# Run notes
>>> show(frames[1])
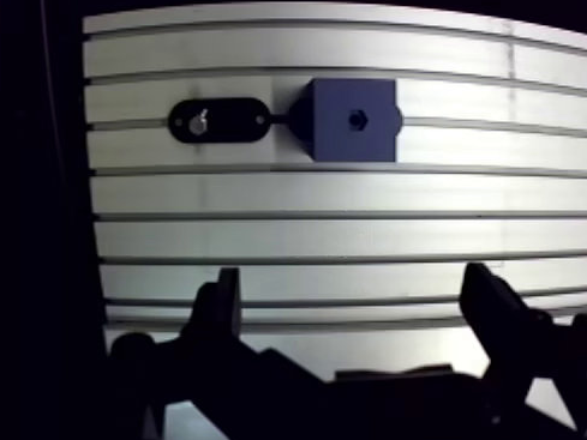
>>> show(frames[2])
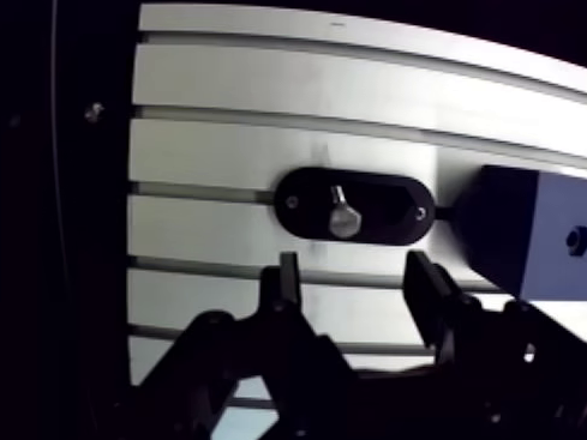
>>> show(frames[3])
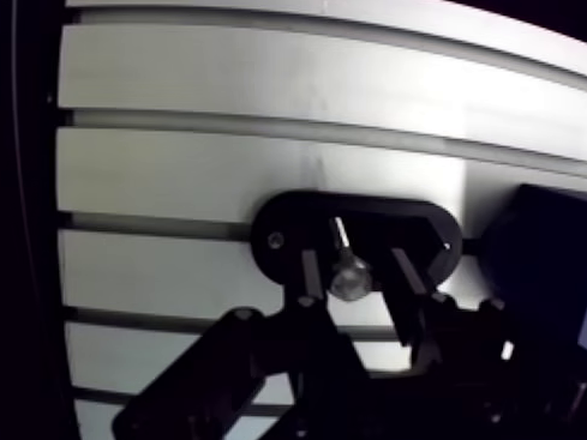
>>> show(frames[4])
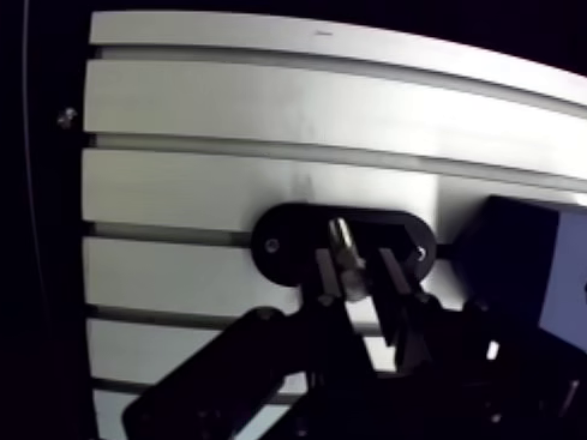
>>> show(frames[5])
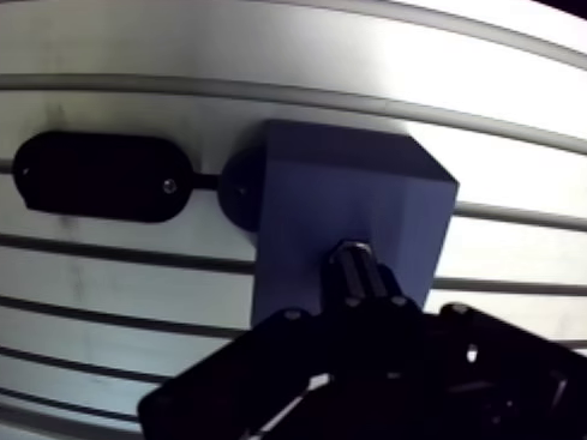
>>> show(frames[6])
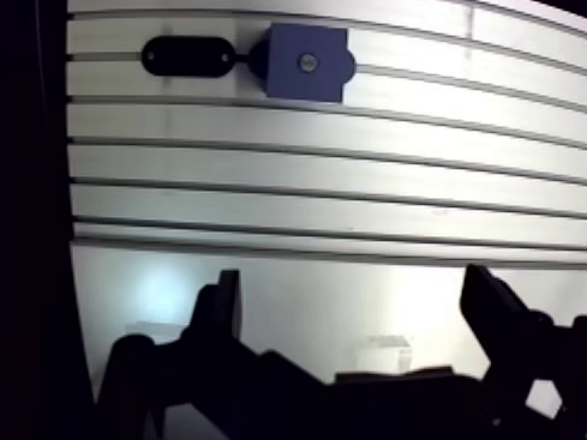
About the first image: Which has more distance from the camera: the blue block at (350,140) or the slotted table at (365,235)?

Of the slotted table at (365,235) and the blue block at (350,140), the one farther from the camera is the slotted table.

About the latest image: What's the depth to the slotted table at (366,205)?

The distance from the camera to the slotted table at (366,205) is 54.8 cm.

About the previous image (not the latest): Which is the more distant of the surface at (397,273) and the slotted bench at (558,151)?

Of the surface at (397,273) and the slotted bench at (558,151), the camera is farther from the slotted bench at (558,151).

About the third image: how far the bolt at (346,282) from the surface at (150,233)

Measured in 3D, the distance from the bolt at (346,282) to the surface at (150,233) is 9.8 cm.

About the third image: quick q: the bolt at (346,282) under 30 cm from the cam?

yes

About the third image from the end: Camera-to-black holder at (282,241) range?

The range from the camera to the black holder at (282,241) is 24.1 cm.

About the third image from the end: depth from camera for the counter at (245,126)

The counter at (245,126) sits 24.1 cm from the camera.

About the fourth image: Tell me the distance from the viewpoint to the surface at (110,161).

As far as I can tell, the surface at (110,161) is 23.6 cm from the camera.

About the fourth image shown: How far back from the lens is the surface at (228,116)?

The camera sees the surface at (228,116) at a depth of 23.9 cm.

